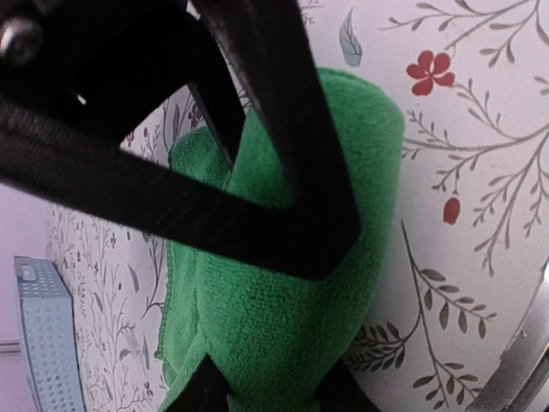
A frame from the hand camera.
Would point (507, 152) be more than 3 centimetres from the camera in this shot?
yes
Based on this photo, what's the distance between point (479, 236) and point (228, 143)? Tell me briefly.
Straight-line distance, point (479, 236) to point (228, 143): 8.5 centimetres.
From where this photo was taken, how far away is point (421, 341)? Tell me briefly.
The estimated depth of point (421, 341) from the camera is 8.1 centimetres.
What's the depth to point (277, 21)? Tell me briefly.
In camera coordinates, point (277, 21) has a depth of 3.9 centimetres.
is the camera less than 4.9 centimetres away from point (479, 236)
no
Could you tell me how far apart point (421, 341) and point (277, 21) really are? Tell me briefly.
Between point (421, 341) and point (277, 21), the distance is 9.8 centimetres.
